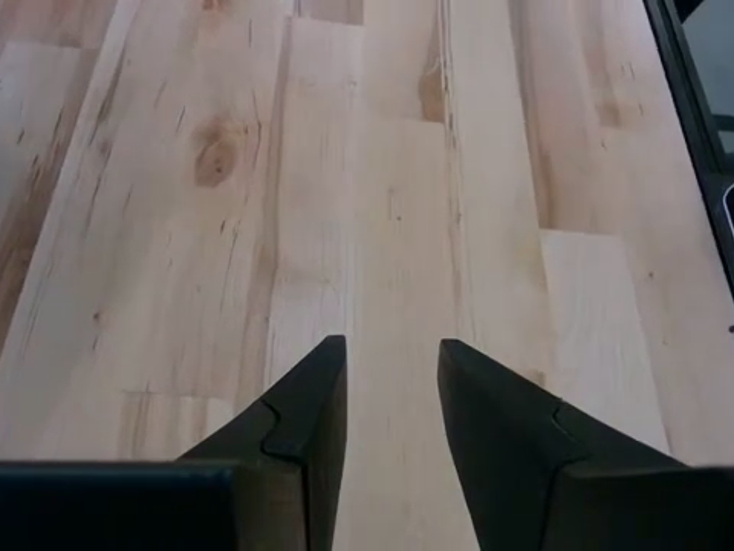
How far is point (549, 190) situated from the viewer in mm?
250

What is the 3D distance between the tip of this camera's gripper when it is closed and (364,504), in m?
0.09

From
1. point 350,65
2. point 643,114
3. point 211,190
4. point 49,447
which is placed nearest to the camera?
point 49,447

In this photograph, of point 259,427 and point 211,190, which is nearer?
point 259,427

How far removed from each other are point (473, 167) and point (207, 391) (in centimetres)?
16.2

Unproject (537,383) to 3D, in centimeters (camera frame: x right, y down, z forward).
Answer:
(7.0, 4.5, 20.8)

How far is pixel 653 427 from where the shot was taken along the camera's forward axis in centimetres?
20.8

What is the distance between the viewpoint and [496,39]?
0.951 ft

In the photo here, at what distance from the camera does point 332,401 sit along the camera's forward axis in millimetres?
77

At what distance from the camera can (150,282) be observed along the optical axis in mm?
197

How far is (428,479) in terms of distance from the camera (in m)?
0.18

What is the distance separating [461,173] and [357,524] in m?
0.16

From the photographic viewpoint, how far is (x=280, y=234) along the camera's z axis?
0.21 m

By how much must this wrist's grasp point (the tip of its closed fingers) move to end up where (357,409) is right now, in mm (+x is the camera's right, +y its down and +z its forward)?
(-9, 32, 81)

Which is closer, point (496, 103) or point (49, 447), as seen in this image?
point (49, 447)

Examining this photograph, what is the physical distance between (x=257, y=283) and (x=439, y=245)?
83 mm

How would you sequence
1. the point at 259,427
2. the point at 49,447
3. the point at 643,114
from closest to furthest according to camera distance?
the point at 259,427 < the point at 49,447 < the point at 643,114

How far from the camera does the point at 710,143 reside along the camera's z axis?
28.1 centimetres

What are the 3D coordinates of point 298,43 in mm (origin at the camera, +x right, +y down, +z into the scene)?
(-37, -124, 264)

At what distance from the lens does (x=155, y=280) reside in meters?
0.20

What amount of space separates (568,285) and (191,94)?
0.20 m

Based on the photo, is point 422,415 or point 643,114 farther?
point 643,114

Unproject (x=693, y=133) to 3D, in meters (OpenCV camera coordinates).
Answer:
(0.182, -0.079, 0.282)

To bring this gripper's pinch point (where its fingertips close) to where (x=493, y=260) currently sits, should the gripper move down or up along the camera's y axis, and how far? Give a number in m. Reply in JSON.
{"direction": "up", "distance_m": 0.026}

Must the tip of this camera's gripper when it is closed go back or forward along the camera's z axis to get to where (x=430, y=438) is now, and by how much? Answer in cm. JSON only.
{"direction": "forward", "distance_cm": 8.1}

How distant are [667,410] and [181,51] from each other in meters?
0.28

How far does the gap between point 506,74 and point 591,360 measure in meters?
0.16
